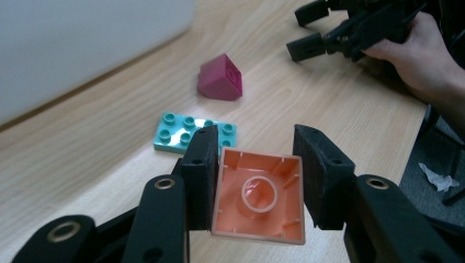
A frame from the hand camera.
estimated width of the magenta brick	4.4 cm
the magenta brick depth	20.7 cm
